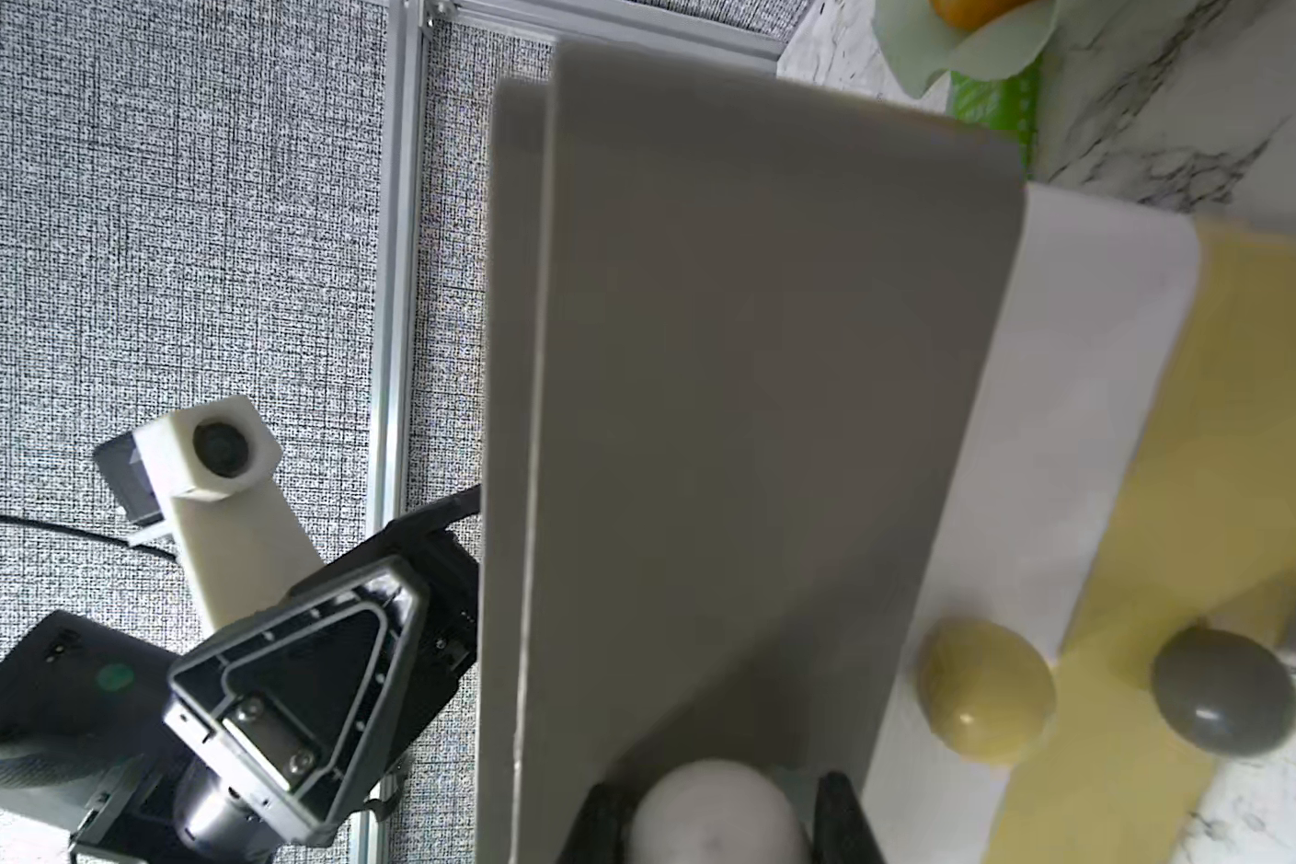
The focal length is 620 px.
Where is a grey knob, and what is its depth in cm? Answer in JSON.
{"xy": [1224, 687], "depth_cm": 14.7}
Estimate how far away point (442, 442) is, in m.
0.671
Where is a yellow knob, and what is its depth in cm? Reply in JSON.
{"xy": [985, 672], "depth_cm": 13.3}
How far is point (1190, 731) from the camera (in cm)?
15.2
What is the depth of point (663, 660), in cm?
9.2
